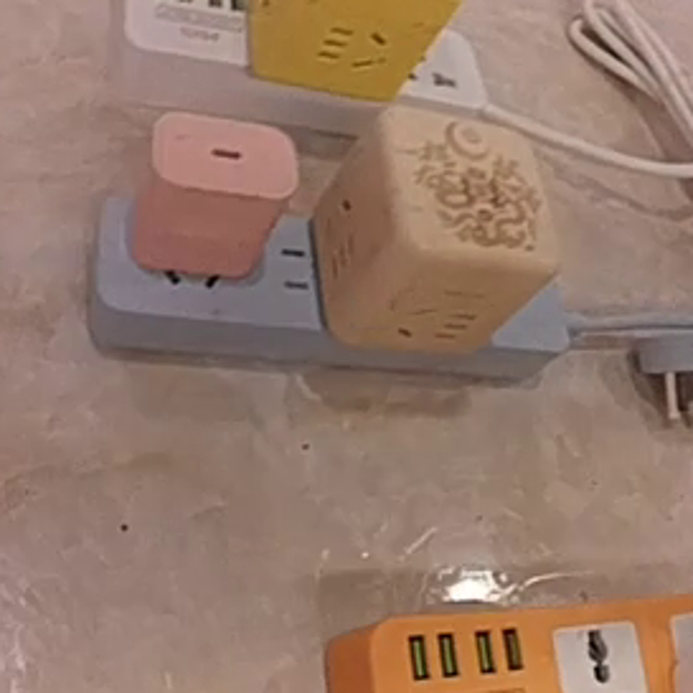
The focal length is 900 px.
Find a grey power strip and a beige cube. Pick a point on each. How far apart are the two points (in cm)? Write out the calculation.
Grey power strip: pixel (206, 316), depth ≈ 26.4 cm
Beige cube: pixel (435, 222), depth ≈ 24.8 cm
Offset across the image ≈ 7.5 cm
Depth offset = 26.4 - 24.8 = 1.6 cm
Total distance = √(offset across the image² + depth offset²) = √(7.5² + 1.6²) = 7.7 cm
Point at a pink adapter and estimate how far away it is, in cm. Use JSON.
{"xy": [214, 189], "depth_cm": 23.6}
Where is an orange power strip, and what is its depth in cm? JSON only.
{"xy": [536, 679], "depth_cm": 25.2}
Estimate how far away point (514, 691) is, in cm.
24.6
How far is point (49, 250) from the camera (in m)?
0.275
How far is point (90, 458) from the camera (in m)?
0.249
